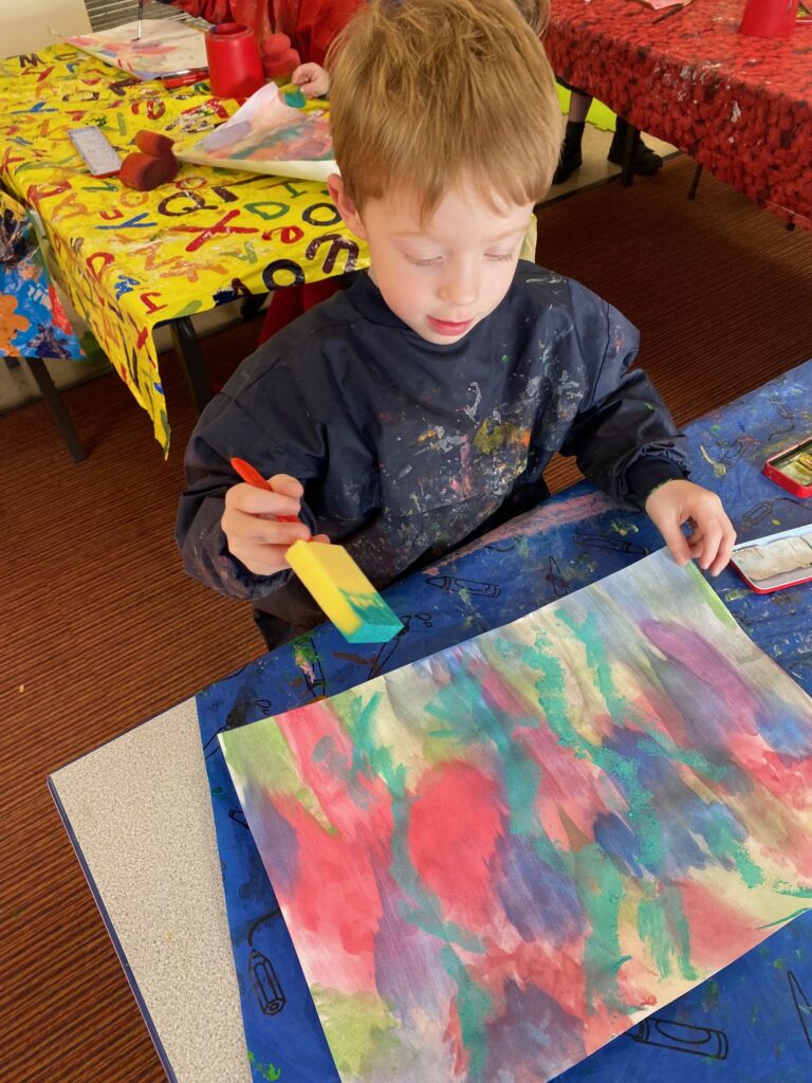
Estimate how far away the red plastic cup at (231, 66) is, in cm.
145.8
